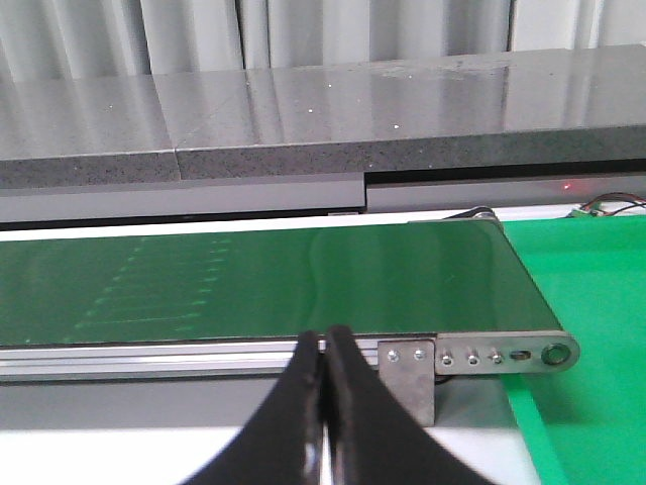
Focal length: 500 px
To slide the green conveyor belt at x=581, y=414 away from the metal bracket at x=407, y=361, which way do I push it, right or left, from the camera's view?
Right.

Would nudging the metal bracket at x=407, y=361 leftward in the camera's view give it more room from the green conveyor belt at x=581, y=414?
Yes.

